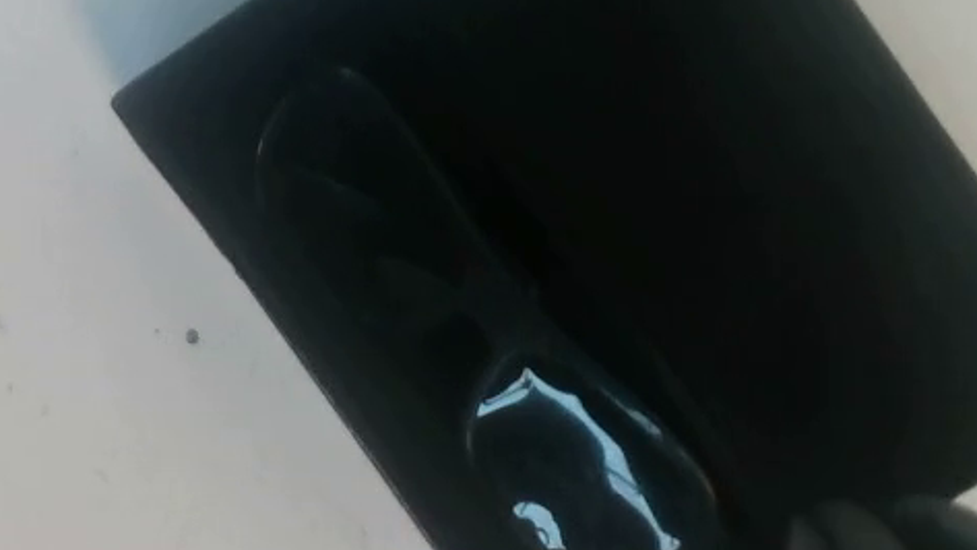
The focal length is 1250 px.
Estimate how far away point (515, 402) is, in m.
0.267
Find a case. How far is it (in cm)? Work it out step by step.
Location: (790, 120)
Edges: (343, 419), (879, 39)
Apparent size = √((879 − 343)² + (419 − 39)²) = 657 px
Actual size ≈ 13.6 cm
Depth = focal length × actual size / apparent size = 1250 × 13.6 / 657 = 25.9 cm
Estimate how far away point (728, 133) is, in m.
0.261
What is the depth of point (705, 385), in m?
0.263
